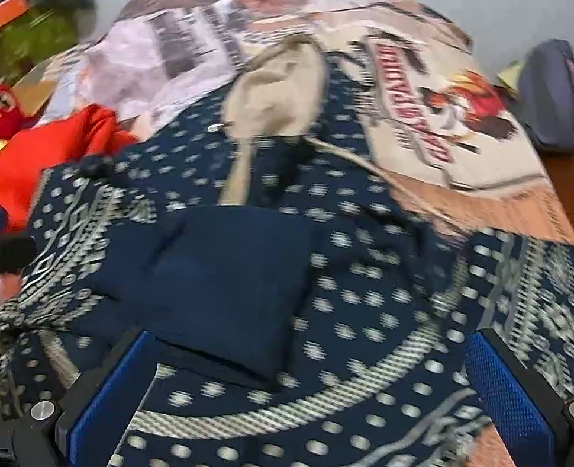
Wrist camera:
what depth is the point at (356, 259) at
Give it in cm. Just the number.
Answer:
27.8
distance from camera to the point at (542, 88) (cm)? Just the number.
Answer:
103.5
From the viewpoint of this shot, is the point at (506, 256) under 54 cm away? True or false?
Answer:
True
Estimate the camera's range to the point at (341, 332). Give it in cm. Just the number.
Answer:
24.5
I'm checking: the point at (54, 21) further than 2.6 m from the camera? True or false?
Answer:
False
